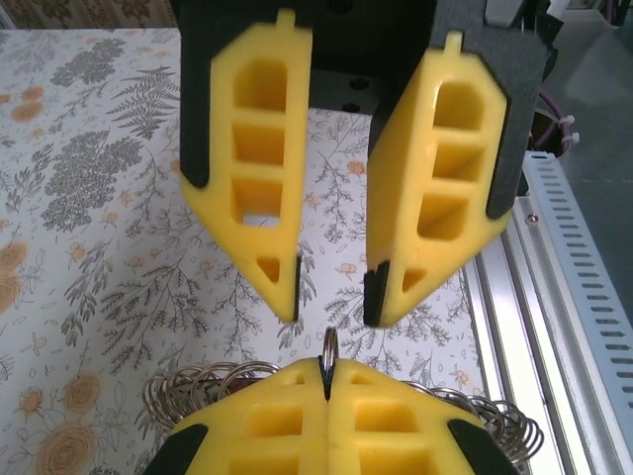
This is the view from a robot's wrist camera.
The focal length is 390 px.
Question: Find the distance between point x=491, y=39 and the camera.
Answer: Approximately 3.1 inches.

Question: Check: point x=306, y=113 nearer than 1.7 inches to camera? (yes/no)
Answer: No.

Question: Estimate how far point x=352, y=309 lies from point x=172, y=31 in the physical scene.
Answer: Approximately 21.7 inches.

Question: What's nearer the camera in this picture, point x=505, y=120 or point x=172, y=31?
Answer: Point x=505, y=120.

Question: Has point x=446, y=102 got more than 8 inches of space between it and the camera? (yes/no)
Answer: No.

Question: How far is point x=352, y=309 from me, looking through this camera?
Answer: Approximately 13.1 inches.

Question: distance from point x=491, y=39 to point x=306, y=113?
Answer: Approximately 1.6 inches.

